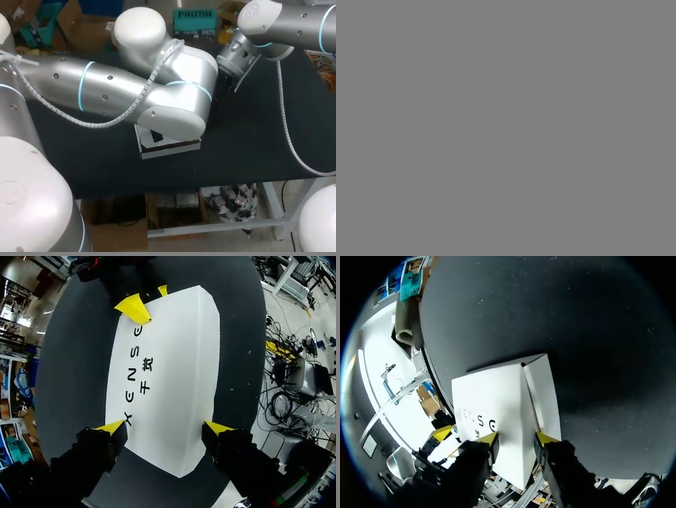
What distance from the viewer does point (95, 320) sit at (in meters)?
0.234

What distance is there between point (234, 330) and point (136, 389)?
0.179m

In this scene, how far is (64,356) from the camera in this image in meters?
0.254

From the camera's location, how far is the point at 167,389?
10.4 centimetres

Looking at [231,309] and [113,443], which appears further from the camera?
[231,309]

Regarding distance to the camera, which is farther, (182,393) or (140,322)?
(140,322)

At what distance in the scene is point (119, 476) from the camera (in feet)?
0.698

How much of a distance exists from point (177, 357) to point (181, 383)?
0.024 m

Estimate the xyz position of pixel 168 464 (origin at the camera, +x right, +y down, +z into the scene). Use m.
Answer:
(0.001, 0.074, 0.096)

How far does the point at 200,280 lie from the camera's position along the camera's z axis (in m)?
0.192

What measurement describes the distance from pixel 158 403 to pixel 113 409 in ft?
0.242

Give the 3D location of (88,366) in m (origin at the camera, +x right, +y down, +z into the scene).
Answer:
(-0.166, -0.032, 0.231)

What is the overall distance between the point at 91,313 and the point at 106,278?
202mm

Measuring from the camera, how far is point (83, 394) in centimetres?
23.3

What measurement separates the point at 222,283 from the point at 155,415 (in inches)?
10.62

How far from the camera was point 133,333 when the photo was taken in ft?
0.489

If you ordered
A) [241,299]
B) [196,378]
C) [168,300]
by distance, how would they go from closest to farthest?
[196,378] → [168,300] → [241,299]

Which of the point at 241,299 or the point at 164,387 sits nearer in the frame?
the point at 164,387

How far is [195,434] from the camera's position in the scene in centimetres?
9.5

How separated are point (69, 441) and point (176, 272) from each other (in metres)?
0.502

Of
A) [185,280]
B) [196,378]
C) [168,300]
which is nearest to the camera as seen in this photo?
[196,378]

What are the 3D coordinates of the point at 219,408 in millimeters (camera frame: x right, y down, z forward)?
(79, 41, 182)

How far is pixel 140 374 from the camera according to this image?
0.125 metres
